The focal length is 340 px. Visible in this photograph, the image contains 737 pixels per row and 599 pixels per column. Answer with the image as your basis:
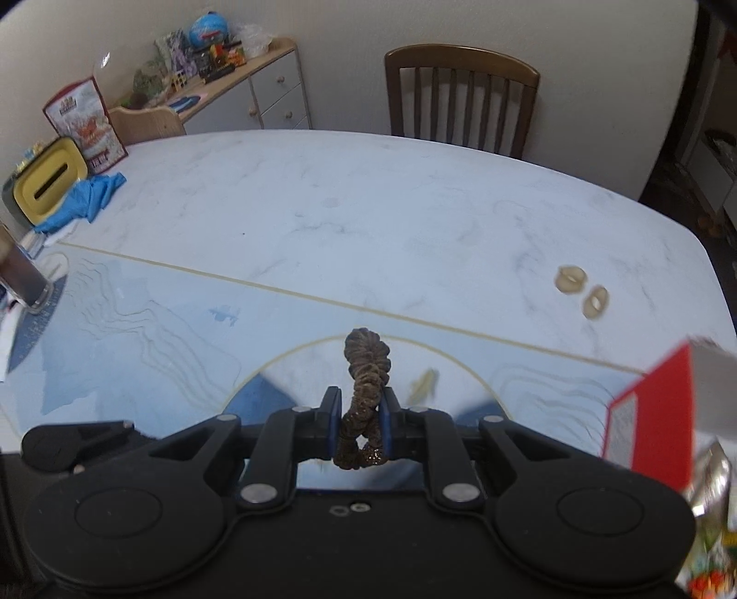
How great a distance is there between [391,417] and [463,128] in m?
1.12

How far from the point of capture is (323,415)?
4.11 inches

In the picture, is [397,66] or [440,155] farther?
[397,66]

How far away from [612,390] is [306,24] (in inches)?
48.92

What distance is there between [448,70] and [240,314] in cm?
97.3

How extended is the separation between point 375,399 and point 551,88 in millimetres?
1149

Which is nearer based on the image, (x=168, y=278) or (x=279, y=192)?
(x=168, y=278)

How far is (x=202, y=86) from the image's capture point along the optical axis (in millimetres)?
716

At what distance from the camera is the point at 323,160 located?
0.45 metres

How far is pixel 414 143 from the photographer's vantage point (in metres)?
0.46

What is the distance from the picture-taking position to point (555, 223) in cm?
35.0

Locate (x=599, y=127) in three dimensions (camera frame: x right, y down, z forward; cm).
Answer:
(78.6, -62.3, 80.8)

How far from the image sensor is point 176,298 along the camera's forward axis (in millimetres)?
334

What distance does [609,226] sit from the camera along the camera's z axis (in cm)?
34.4

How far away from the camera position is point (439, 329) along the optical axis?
11.37 inches

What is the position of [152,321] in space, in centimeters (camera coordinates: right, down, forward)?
(-22.5, 0.7, 32.0)

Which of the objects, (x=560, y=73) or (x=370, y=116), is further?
(x=370, y=116)

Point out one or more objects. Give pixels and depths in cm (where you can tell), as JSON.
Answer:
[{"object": "wooden chair", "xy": [468, 98], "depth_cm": 87.8}, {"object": "brown fuzzy hair tie", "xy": [364, 392]}, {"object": "blue cloth", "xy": [88, 198], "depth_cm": 45.3}, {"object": "yellow tin", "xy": [49, 182]}]
